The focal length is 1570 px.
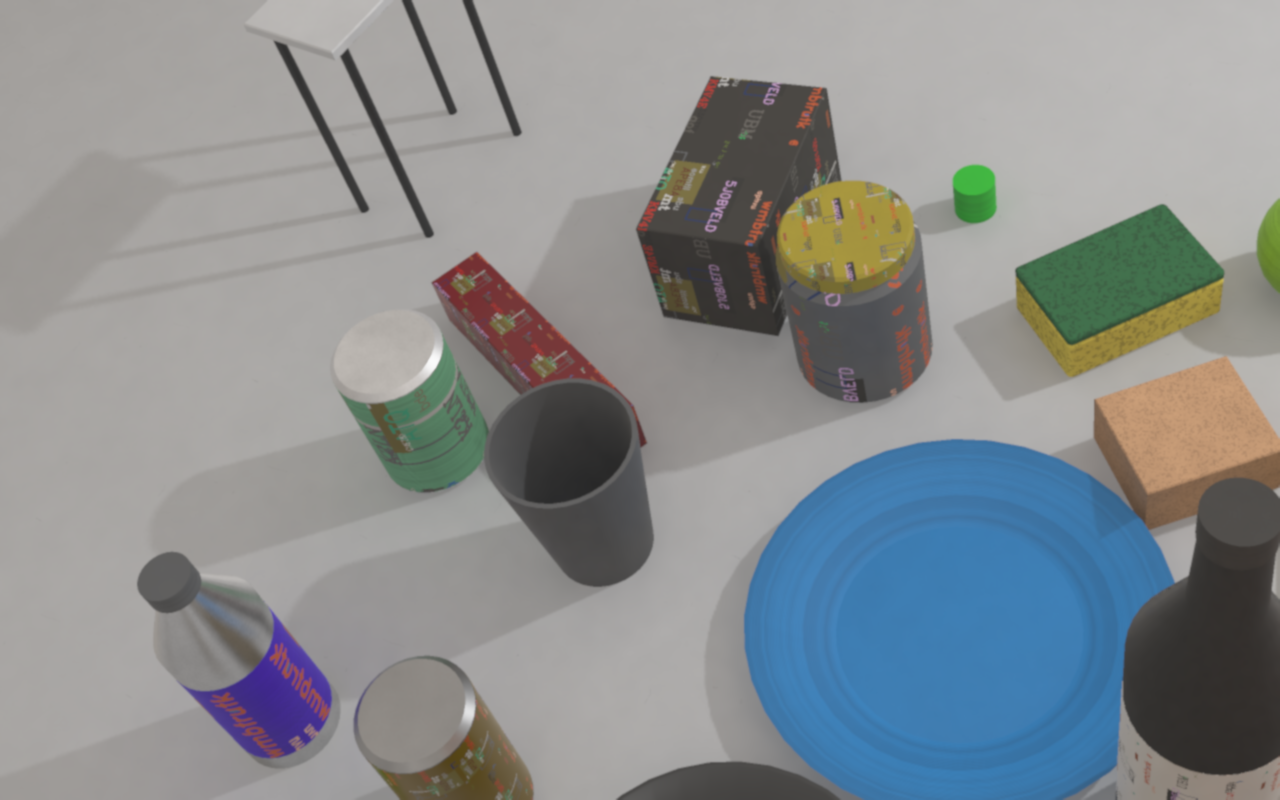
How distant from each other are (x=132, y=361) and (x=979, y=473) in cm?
63.5

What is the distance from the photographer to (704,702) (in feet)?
2.996

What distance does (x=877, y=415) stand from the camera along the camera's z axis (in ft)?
3.306

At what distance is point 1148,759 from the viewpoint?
69.8cm

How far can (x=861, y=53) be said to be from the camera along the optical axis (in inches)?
47.74

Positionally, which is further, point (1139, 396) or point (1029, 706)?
point (1139, 396)

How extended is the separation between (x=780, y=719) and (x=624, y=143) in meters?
0.511

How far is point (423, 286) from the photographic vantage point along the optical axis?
1163 mm

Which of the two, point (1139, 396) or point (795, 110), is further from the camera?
point (795, 110)

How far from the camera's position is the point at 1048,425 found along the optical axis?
976 millimetres

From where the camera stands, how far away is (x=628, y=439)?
3.078ft

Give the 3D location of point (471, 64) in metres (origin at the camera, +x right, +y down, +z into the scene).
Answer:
(-0.140, -0.278, 1.305)

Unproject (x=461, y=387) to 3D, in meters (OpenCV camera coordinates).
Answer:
(-0.114, -0.008, 1.008)

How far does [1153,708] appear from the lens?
659mm

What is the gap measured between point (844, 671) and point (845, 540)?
84 mm

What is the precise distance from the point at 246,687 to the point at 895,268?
0.441 meters

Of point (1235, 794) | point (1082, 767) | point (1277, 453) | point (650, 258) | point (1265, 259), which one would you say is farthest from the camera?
point (650, 258)
